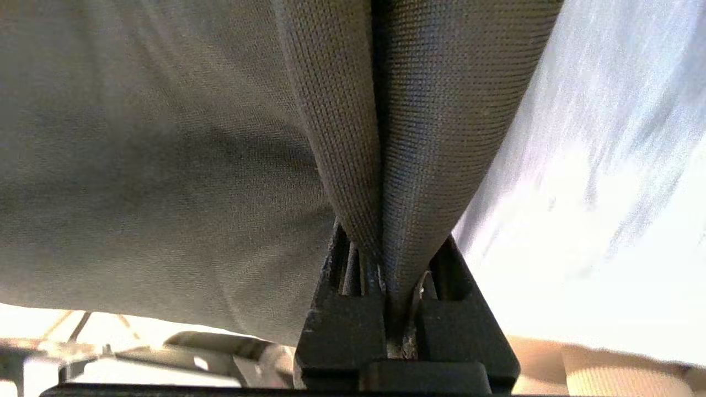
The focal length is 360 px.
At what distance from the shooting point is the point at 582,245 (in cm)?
18.7

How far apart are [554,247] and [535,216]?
0.082 feet

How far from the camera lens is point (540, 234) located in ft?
0.618

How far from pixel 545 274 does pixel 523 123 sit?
9.5cm

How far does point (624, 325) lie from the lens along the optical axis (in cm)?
23.3

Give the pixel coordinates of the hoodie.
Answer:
(374, 138)

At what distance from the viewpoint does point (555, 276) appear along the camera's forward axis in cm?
20.2

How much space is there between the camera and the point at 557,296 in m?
0.211

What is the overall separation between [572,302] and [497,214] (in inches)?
3.51

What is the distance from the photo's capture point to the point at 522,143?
6.26 inches

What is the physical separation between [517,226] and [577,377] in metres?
0.987

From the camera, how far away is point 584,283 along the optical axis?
0.676 ft

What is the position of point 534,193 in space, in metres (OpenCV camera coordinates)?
(0.088, -0.003, 0.173)

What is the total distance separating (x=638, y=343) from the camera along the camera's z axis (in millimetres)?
247

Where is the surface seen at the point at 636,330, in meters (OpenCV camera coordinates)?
(0.186, 0.085, 0.234)
